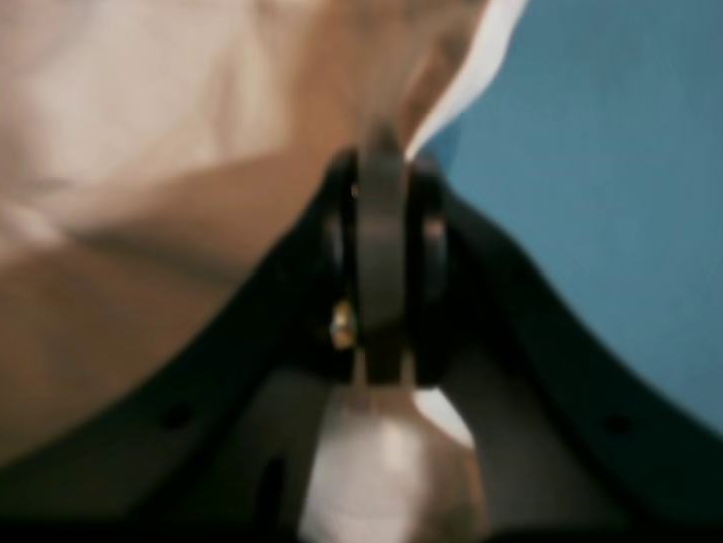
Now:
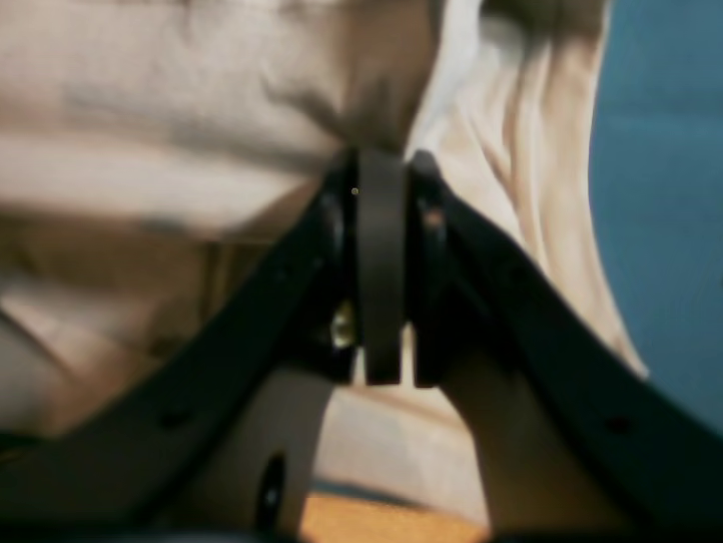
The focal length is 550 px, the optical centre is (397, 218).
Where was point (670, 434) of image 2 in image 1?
on the gripper
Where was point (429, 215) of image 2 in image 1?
on the gripper
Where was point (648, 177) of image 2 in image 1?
out of view
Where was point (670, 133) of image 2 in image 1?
out of view
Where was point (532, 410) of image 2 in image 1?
on the gripper
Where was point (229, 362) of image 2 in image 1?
on the gripper
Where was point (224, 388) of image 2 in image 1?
on the gripper
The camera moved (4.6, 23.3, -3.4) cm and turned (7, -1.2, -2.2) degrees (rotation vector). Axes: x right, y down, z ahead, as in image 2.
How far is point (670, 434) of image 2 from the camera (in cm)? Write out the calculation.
In image 1: it moves with the camera, so can't triangulate
Depth by eye ≈ 5.5 cm
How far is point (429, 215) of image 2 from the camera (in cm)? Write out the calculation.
In image 1: it moves with the camera, so can't triangulate
Depth by eye ≈ 9.3 cm
